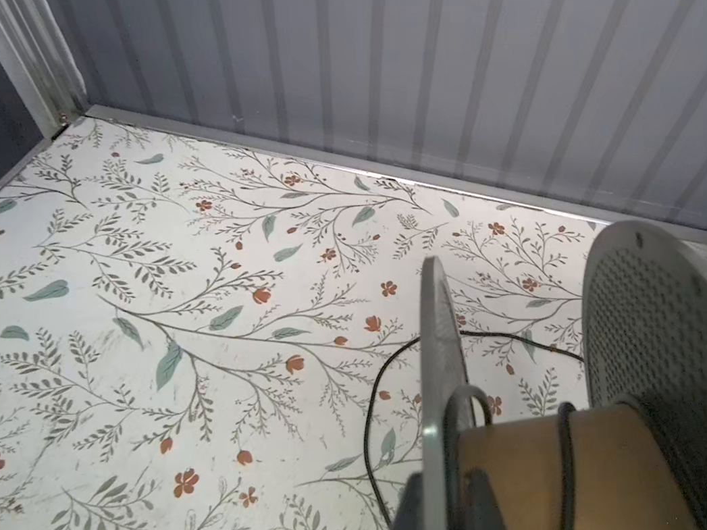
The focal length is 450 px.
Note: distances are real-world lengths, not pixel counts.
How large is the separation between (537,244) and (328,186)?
245mm

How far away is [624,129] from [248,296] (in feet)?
1.41

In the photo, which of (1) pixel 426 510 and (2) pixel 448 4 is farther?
(2) pixel 448 4

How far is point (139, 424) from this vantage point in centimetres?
38.3

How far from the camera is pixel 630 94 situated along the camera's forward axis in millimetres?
424

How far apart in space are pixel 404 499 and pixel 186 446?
1.062ft

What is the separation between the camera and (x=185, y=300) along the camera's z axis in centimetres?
44.6

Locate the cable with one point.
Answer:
[567, 465]

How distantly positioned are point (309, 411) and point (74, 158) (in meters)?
0.38

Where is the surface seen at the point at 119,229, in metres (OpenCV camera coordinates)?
(-0.218, -0.034, 0.493)

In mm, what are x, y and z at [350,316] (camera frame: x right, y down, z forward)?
(1, 44, 432)

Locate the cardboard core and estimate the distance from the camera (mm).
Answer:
[518,485], 109 mm

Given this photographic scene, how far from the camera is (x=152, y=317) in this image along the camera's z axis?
0.44 m

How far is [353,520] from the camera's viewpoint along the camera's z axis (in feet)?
1.11

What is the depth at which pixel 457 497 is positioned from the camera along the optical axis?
0.08 metres

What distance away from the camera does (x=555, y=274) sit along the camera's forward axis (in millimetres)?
455

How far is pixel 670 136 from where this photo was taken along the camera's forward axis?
44.3 cm

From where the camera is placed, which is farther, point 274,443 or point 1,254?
point 1,254
